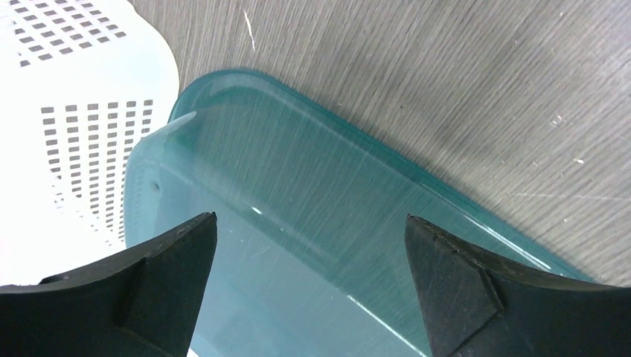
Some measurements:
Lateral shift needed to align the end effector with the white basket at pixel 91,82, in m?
Left 0.163 meters.
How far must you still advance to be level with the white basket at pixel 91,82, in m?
0.124 meters.
